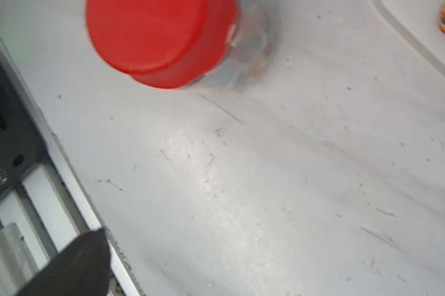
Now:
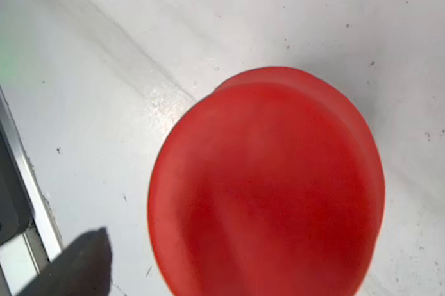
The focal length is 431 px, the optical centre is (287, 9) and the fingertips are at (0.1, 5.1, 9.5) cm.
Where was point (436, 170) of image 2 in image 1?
[328, 40]
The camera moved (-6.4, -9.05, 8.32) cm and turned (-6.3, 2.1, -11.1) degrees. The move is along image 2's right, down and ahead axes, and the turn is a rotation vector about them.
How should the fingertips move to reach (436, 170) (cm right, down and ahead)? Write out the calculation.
Match in image 1: (328, 40)
Lens distortion: small
Corrected for the turn = (328, 40) rotated by (6.3, -2.1, 11.1) degrees = (310, -1)
Shift in y = -1 − 170 = -171 px
Pixels from centre = -1 − 9 = -10 px
Depth = (focal length × move down − pixels from centre × move ahead) / shift = (431 × (-9.05) − (-10) × 8.32) / (-171) = (-3900.55 − (-83.2)) / (-171) = -3817.35 / (-171) = 22.3 cm
Right of the camera ≈ 7.7 cm
Down from the camera ≈ 7.8 cm
From the fingertips = (right, down, depth) − fingertips = (7.7, 7.8, 22.3) − (0.1, 5.1, 9.5) = (7.6, 2.7, 12.8) cm
Between the fingers? no
